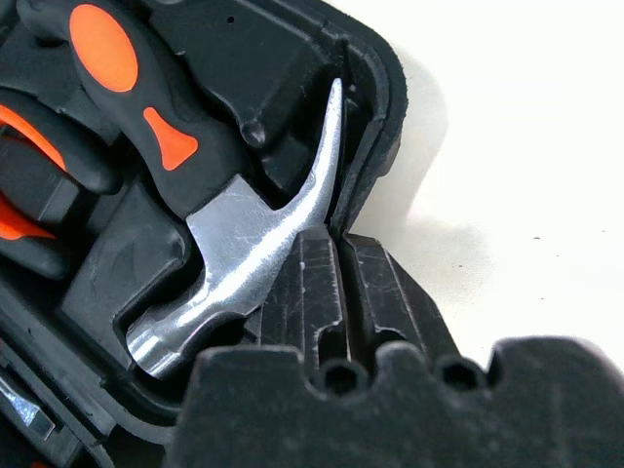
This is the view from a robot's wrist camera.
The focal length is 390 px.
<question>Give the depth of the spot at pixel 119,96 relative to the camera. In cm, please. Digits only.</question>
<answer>11.8</answer>
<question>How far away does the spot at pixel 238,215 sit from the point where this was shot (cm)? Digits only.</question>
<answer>10.7</answer>
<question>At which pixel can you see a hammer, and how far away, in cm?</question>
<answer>245,254, 10.5 centimetres</answer>
